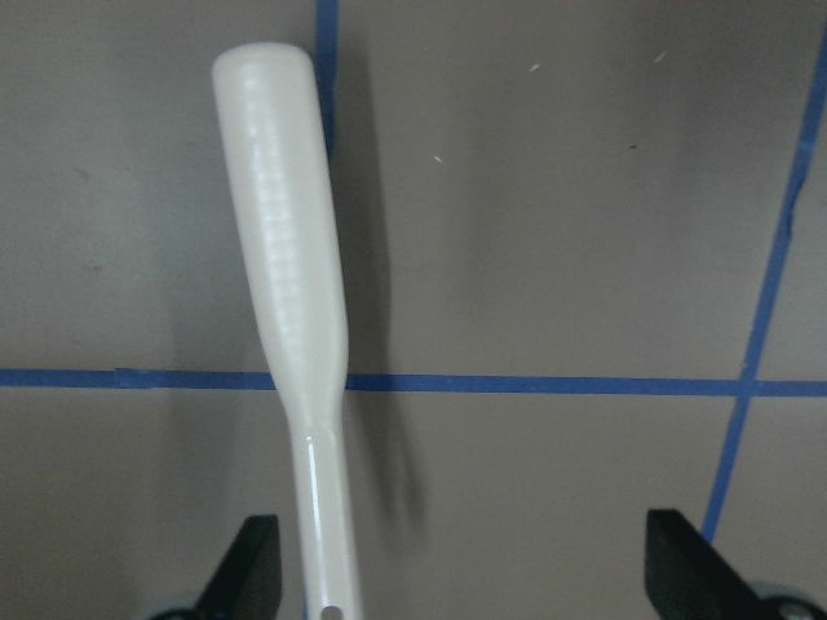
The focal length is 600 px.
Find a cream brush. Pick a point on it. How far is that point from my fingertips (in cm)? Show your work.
Where the fingertips would meet: at (461, 530), depth ≈ 16.0 cm
Cream brush: at (286, 258), depth ≈ 23.9 cm
Ahead = object depth - fingertip depth = 23.9 - 16.0 = 7.9 cm
Right of the fingertips ≈ -6.5 cm
Down from the fingertips ≈ -7.9 cm
Distance = √(ahead² + right² + down²) = √(7.9² + (-6.5)² + (-7.9)²) = 12.9 cm
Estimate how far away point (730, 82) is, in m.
0.292
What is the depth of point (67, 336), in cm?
29.9
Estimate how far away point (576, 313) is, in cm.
32.0
